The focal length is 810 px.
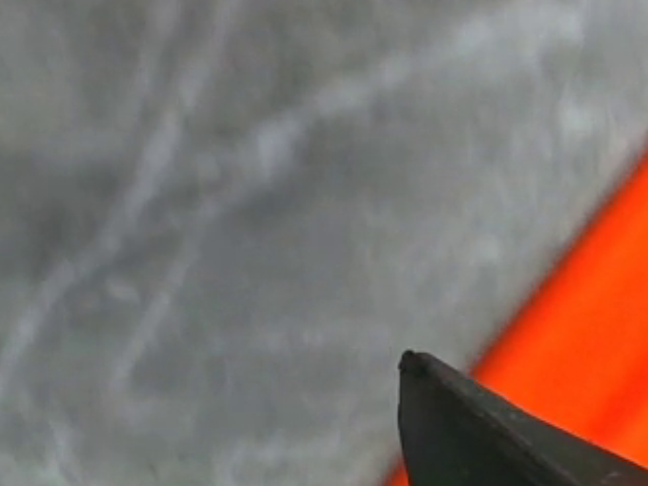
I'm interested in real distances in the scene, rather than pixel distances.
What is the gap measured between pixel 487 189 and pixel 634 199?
5.0 cm

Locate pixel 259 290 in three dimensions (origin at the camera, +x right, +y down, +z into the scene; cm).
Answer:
(-1.9, 1.3, 22.7)

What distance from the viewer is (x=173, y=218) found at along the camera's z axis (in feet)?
0.685

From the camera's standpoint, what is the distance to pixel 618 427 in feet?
0.955

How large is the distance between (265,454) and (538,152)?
0.122 m

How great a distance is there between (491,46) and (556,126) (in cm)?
3.4

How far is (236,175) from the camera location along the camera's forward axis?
0.211m

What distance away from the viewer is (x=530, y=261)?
0.258m

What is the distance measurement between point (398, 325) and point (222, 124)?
86 mm

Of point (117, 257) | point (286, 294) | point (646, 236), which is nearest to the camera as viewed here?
point (117, 257)

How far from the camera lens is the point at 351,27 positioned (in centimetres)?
20.7

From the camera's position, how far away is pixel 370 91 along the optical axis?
0.216 m

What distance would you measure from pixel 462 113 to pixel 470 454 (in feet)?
0.442

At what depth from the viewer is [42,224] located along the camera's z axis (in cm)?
19.6

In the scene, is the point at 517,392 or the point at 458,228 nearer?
the point at 458,228

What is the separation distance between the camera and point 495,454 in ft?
0.333

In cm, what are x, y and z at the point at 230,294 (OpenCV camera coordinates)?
(-2.6, 1.4, 22.4)

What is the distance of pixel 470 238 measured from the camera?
246 millimetres

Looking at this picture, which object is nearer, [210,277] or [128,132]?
[128,132]

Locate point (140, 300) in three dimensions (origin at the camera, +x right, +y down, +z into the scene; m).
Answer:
(-0.050, 0.016, 0.214)

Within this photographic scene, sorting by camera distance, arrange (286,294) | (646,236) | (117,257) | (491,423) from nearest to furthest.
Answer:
1. (491,423)
2. (117,257)
3. (286,294)
4. (646,236)

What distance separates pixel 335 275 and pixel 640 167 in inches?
3.92

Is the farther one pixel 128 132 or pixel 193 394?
pixel 193 394
